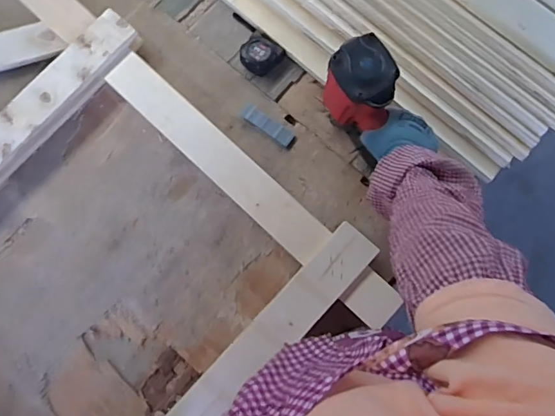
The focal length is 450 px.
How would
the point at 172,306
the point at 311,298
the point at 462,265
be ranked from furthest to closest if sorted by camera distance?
the point at 172,306 → the point at 311,298 → the point at 462,265

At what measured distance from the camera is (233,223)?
0.789 metres

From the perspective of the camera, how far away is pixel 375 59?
0.575 m

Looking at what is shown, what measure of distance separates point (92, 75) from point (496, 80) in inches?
27.23

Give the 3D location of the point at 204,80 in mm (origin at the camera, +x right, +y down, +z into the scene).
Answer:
(-133, -233, 820)

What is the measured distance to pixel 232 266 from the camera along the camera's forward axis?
0.777m

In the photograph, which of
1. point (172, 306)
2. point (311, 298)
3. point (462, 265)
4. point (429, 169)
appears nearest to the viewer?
point (462, 265)

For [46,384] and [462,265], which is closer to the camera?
[462,265]

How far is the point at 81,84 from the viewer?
0.778 meters

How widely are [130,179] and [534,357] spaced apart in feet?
2.267

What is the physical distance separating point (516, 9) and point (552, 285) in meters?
0.991

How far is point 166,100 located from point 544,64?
646mm

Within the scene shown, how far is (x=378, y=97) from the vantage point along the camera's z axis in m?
0.577

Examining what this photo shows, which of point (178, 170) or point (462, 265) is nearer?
point (462, 265)

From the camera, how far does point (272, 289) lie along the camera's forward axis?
2.537 feet

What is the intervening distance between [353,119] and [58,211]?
0.535m

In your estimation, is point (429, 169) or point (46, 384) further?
point (46, 384)

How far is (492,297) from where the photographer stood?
323 mm

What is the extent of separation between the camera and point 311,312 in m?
0.700

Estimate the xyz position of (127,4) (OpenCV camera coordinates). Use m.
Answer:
(-0.278, -0.377, 0.834)

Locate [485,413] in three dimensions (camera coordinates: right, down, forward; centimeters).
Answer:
(11.1, 11.0, 24.2)

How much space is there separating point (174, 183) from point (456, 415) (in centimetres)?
64.0

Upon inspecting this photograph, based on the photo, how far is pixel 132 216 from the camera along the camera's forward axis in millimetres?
794
